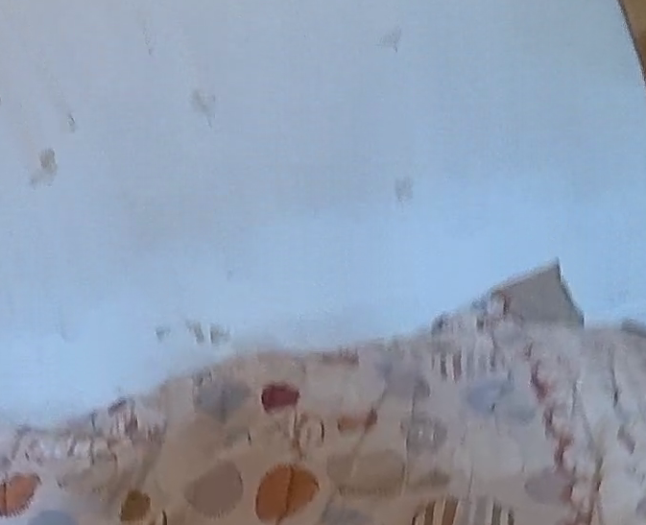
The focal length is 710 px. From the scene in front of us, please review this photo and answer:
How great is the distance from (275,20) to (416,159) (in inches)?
17.41

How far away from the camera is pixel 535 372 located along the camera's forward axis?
0.72 m

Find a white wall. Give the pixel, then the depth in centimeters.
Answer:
(147,132), 159.1 centimeters

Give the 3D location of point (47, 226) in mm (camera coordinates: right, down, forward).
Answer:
(-650, -105, 1620)

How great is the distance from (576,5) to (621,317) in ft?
2.34

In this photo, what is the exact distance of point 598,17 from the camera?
1.49 metres

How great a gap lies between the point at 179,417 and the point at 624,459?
1.506ft

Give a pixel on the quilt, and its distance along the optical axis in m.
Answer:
[340,507], 0.574 m

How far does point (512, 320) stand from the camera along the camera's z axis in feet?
4.00

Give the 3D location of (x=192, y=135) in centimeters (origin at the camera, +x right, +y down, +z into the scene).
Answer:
(-28.7, -29.2, 158.1)

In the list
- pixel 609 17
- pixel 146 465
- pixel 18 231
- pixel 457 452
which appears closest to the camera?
pixel 457 452

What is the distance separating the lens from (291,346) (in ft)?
5.18

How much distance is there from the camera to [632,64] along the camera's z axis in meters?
1.49

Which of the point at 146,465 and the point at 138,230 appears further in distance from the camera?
the point at 138,230

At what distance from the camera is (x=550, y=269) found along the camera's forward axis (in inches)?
52.07

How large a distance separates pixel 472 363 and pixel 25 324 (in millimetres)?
1226

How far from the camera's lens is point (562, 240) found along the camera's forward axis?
4.982 feet

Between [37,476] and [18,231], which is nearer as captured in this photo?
[37,476]

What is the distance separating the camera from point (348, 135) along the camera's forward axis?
1554 millimetres
